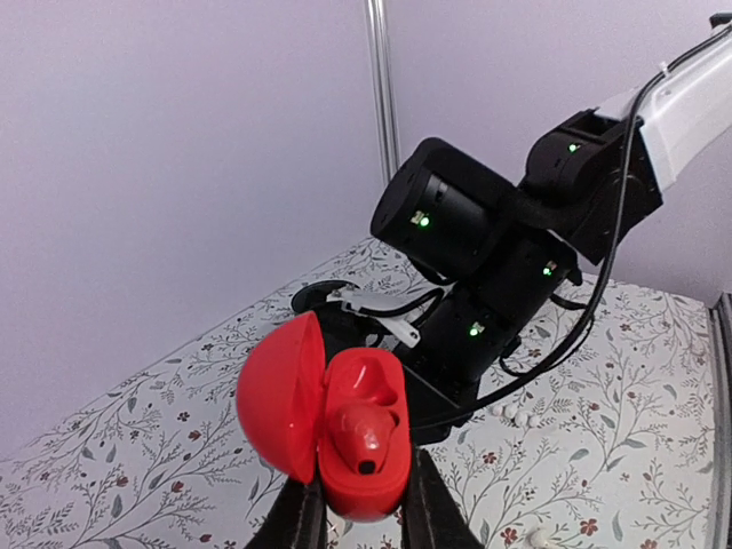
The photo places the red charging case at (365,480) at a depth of 7.2 centimetres.
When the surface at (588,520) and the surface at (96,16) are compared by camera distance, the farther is the surface at (96,16).
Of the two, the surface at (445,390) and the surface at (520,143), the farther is the surface at (520,143).
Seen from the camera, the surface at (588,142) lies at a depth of 19.3 centimetres.
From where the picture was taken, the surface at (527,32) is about 55.7 centimetres away.
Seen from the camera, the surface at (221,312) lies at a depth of 61.4 centimetres.
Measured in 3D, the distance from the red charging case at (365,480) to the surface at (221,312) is 59.1 centimetres.
